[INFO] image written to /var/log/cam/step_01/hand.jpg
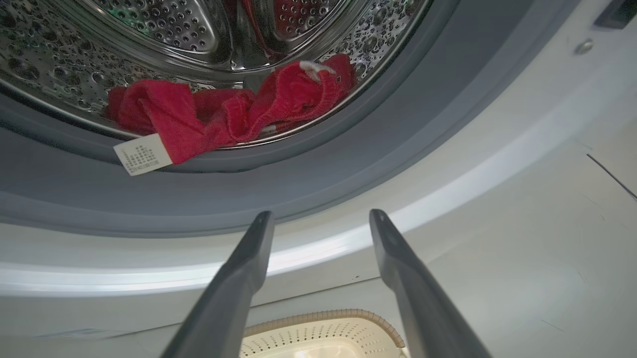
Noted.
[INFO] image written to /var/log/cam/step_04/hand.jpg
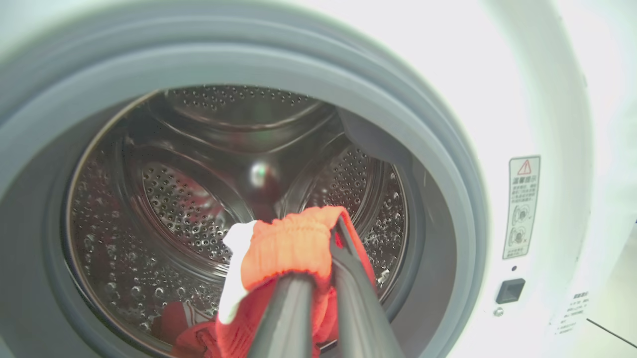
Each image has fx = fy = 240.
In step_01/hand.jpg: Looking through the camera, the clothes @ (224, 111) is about 0.158 m away.
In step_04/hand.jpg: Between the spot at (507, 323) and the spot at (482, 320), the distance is 0.024 m.
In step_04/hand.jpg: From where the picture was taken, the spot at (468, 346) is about 0.182 m away.
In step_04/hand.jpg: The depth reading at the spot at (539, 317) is 0.182 m.
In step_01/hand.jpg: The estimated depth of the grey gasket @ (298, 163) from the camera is 0.162 m.
